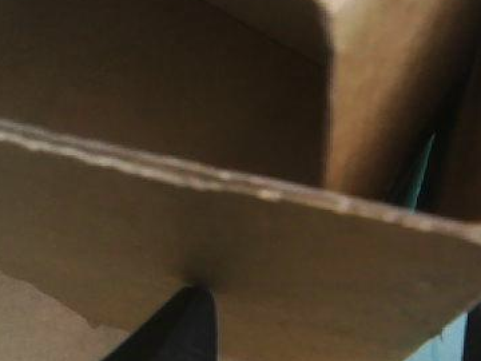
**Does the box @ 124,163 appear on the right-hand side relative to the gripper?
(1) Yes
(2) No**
(2)

